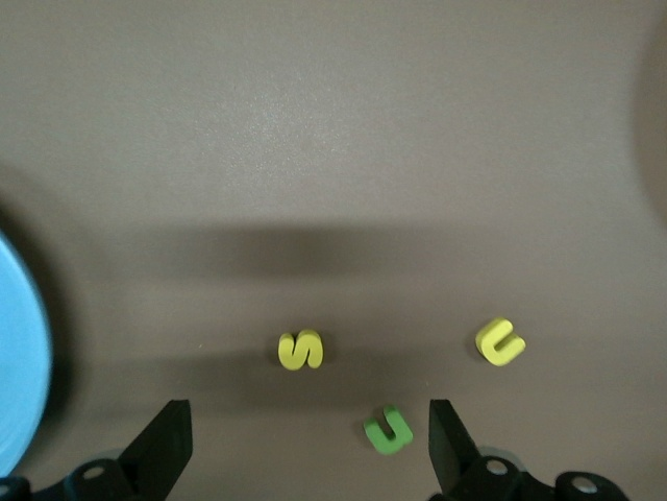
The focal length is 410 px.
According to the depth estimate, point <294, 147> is 8 inches from the camera.
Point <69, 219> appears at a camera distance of 8 inches.
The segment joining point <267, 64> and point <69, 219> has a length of 5 inches.
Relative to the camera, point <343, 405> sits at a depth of 9 inches.
